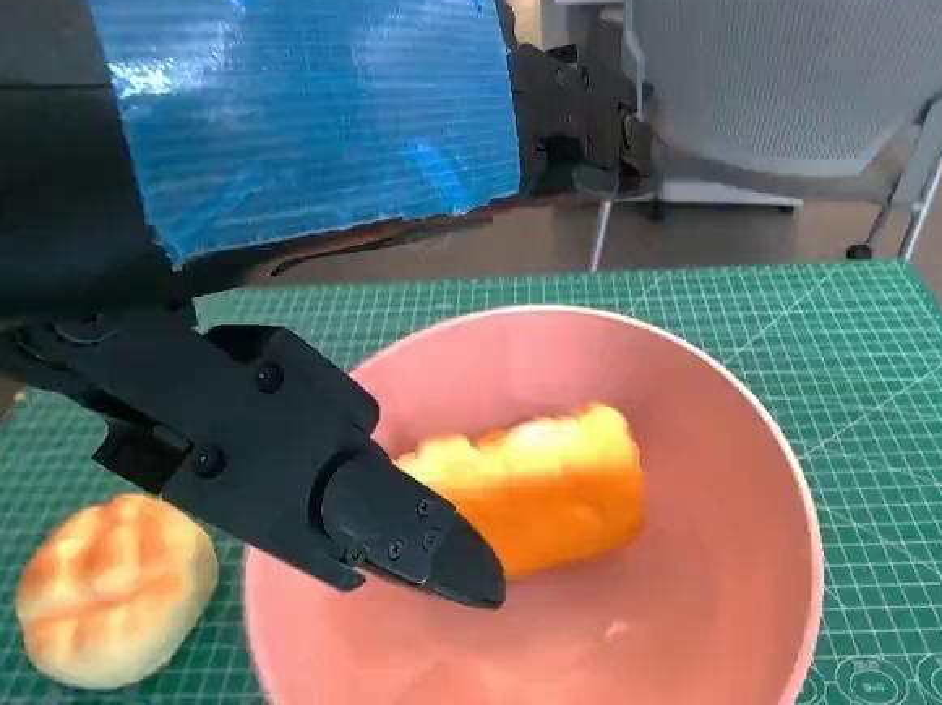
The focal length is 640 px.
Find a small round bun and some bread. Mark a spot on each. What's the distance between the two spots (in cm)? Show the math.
Small round bun: at (112, 587), depth ≈ 26.8 cm
Bread: at (526, 488), depth ≈ 24.5 cm
Gap across the image ≈ 18.3 cm
Depth gap = 26.8 - 24.5 = 2.3 cm
Straight-line distance = √(gap across the image² + depth gap²) = √(18.3² + 2.3²) = 18.4 cm
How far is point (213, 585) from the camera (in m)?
0.292
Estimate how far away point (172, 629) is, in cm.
27.1
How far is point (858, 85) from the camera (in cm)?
90.8
